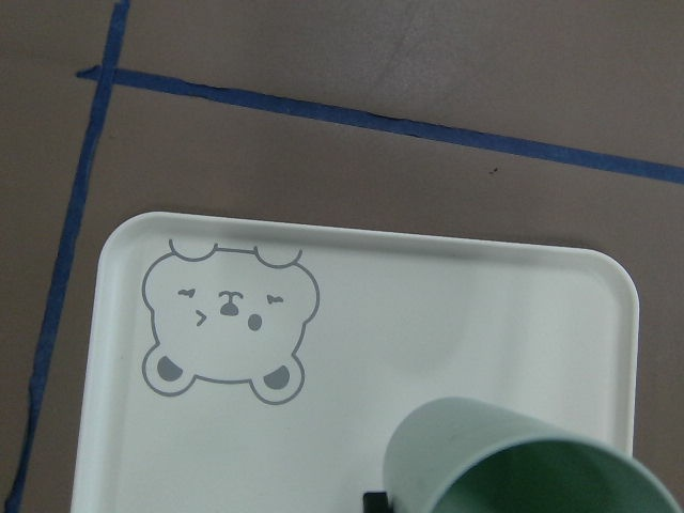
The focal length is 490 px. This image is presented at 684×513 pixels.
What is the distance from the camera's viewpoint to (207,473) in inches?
11.07

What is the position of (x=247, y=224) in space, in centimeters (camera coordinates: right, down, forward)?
(-5.6, -1.7, 28.7)

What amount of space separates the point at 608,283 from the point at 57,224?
32.7cm

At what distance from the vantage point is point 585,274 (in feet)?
0.962

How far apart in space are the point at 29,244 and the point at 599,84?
35.6 cm

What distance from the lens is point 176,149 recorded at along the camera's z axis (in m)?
0.295

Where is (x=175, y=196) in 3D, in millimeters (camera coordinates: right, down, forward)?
(-99, -35, 293)

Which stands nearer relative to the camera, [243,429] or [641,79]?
[243,429]

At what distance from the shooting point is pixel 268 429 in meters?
0.284

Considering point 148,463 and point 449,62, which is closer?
point 148,463

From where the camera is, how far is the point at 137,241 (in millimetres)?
286

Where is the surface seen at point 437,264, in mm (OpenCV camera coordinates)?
(56, 6, 293)

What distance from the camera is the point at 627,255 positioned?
29.7 centimetres

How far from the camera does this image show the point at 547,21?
0.307 metres

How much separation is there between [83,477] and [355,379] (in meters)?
0.161

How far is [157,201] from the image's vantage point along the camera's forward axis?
0.961 ft

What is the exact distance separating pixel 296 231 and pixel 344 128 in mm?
69

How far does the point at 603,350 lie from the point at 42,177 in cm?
34.7

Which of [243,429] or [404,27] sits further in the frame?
[404,27]

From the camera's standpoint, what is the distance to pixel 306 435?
285mm

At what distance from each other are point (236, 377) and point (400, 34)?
0.229m
